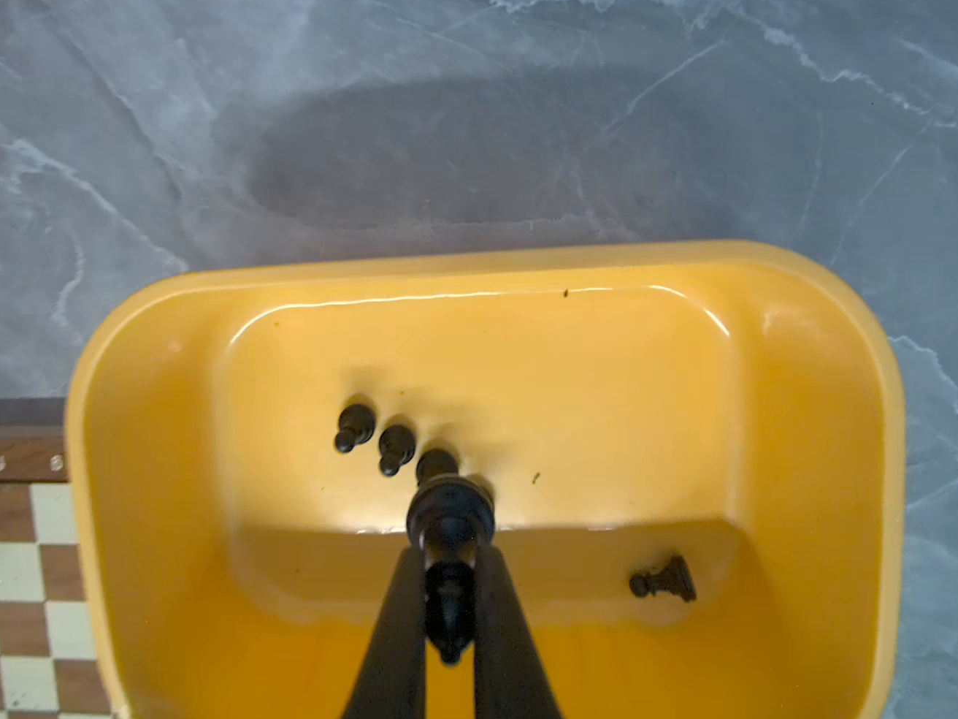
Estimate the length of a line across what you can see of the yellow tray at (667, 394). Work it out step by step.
Actual size: about 24.2 cm
Edges: (74, 492), (902, 492)
Size in the image = 902 - 74 = 828 px
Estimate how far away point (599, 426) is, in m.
0.20
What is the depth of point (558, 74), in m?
0.19
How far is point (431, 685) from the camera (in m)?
0.19
